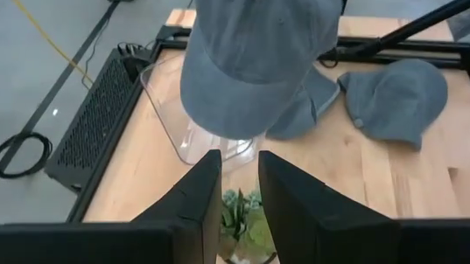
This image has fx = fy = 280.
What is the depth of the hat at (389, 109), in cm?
56.0
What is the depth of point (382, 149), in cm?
53.4
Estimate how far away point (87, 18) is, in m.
2.564
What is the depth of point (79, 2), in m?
2.761
